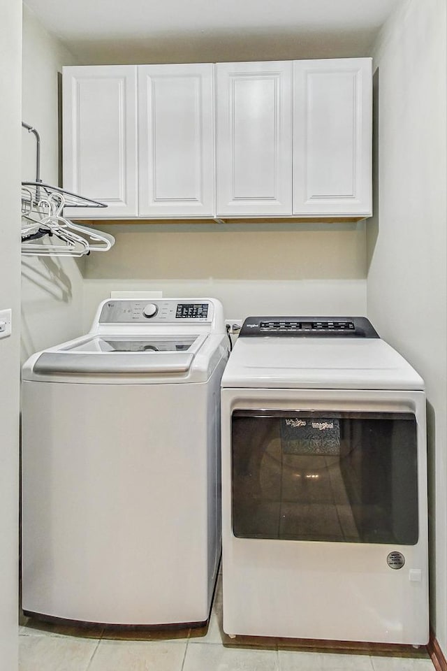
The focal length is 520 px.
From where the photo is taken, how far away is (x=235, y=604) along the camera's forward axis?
176 cm

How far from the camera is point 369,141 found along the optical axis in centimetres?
230

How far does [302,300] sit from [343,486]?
1.20 metres

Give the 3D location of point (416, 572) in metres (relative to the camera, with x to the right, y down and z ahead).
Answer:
(0.63, 0.77, 1.69)

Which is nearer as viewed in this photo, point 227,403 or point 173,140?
point 227,403

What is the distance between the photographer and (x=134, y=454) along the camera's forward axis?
1.75m

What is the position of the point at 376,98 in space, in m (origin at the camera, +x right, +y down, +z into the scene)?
(0.72, -1.12, 2.43)

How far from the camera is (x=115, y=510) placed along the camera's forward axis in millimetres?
1764

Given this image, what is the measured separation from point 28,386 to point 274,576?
1067 millimetres

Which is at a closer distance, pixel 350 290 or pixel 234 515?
pixel 234 515

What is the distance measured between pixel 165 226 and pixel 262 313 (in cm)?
69

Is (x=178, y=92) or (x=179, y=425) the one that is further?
(x=178, y=92)

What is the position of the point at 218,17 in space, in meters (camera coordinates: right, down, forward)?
(-0.02, -1.35, 2.19)

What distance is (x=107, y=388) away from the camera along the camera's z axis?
175 cm

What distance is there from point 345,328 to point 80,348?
3.94 feet

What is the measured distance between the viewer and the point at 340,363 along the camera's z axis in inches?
72.7

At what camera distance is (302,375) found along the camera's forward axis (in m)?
1.73

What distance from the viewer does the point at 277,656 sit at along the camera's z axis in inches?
68.3

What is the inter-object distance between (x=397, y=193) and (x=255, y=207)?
2.03ft

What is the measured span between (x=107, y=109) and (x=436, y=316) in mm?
1727

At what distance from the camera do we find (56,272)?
2.44 meters
